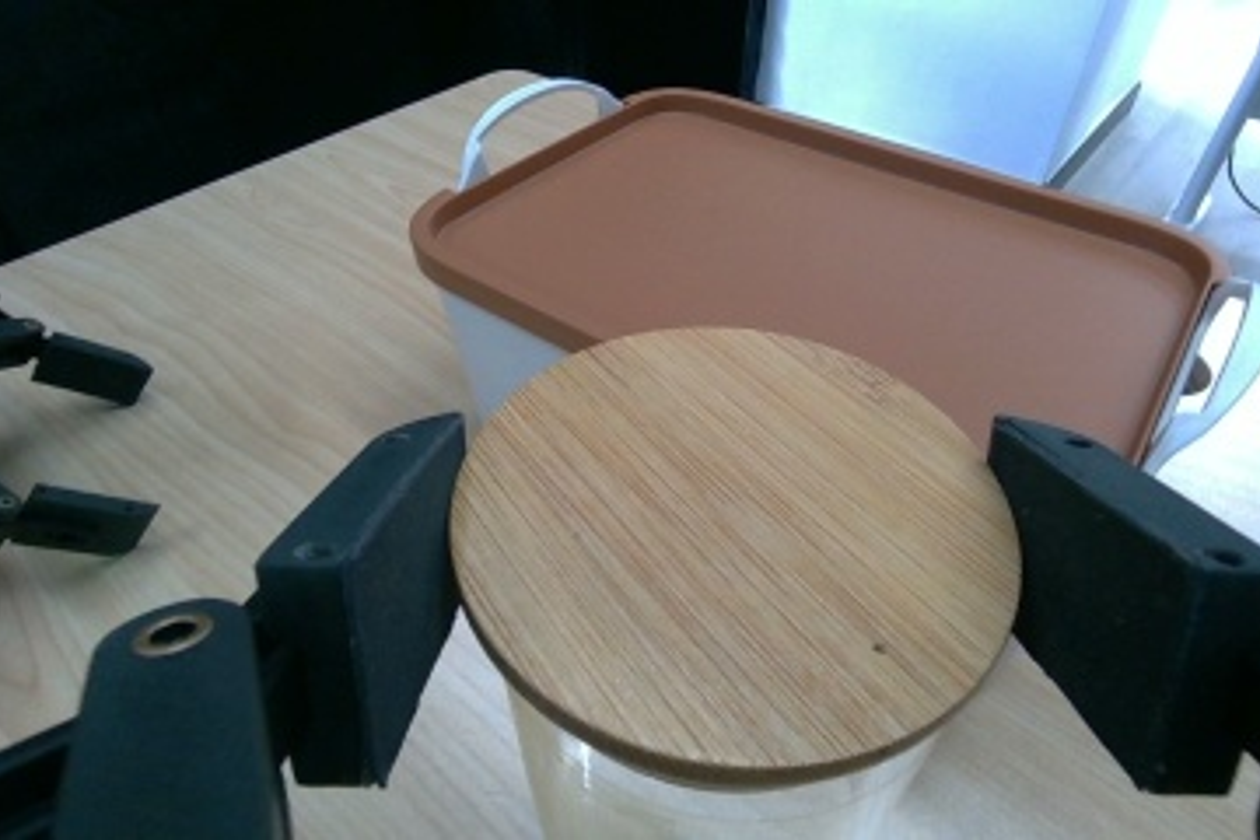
If the white handle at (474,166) were nudged slightly to the right in the image, would the gap between it and the round wooden lid in the photo shrink?
Answer:
yes
If the robot grabbed the white handle when it meant to grab the round wooden lid, did it err to the right or left?
Answer:
left
